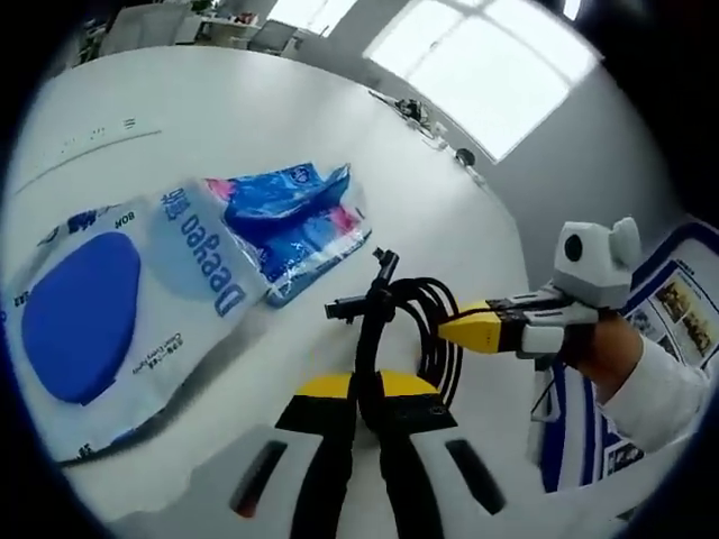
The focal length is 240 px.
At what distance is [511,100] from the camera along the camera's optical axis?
1321mm

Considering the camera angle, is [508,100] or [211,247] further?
[508,100]

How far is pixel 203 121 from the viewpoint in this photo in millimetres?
182

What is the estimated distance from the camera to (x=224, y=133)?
19.3 cm

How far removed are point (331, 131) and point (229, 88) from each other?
7.97 inches

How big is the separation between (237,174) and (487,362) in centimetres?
32.9

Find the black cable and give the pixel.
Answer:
(421, 320)

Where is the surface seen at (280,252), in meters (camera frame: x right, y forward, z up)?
(-0.059, 0.155, 0.011)

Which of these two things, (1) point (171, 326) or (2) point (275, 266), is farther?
(2) point (275, 266)

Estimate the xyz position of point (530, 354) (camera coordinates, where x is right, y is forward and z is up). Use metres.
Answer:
(0.121, 0.135, -0.064)

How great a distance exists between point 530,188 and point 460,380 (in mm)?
2004

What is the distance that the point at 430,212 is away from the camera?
1.236 feet

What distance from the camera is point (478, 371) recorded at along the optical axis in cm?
22.1

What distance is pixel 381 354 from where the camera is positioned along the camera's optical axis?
164mm

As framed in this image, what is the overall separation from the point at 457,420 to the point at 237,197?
0.860 ft

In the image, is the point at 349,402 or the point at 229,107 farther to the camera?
the point at 229,107

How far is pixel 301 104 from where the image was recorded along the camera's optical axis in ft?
1.156

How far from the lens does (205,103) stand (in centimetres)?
20.0
